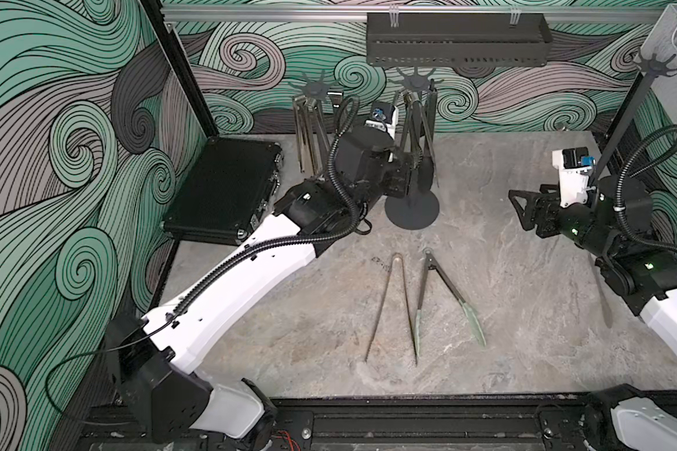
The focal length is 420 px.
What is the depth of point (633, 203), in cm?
53.4
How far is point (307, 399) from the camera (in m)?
0.81
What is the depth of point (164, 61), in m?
1.04
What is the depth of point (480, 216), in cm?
105.9
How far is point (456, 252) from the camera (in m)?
0.99
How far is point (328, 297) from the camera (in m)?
0.92
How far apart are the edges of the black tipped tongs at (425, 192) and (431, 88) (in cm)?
22.5
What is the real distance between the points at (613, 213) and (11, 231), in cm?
86.1
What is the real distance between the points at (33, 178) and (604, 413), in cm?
96.4
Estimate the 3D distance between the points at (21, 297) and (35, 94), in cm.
31.4
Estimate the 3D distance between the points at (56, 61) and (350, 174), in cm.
57.8
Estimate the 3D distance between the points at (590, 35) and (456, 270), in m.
0.66
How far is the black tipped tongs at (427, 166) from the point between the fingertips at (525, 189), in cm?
20.4
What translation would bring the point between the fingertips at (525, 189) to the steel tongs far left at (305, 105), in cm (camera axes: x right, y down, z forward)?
-39.2, -14.6, -2.7
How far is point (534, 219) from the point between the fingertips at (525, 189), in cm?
9.3
